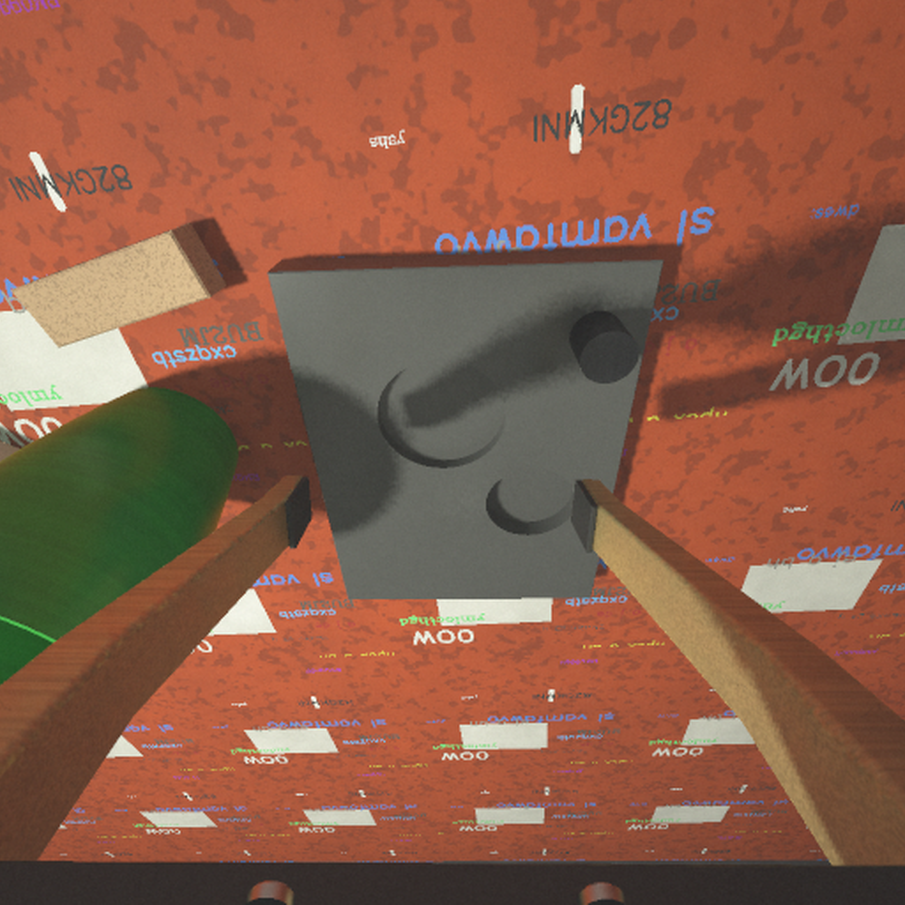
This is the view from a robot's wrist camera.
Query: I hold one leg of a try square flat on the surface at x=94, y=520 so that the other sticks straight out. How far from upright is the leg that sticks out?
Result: Approx. 86 degrees.
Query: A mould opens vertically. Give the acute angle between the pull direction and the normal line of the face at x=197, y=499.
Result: Approx. 83 degrees.
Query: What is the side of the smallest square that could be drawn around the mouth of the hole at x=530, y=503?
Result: Approx. 41 mm.
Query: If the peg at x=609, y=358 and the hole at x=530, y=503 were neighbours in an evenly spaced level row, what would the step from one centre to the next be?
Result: Approx. 83 mm.
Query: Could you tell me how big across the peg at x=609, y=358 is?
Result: Approx. 19 mm.
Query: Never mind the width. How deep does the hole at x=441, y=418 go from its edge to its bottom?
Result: Approx. 6 mm.
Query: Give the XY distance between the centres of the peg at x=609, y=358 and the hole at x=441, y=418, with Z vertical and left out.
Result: Approx. 66 mm.
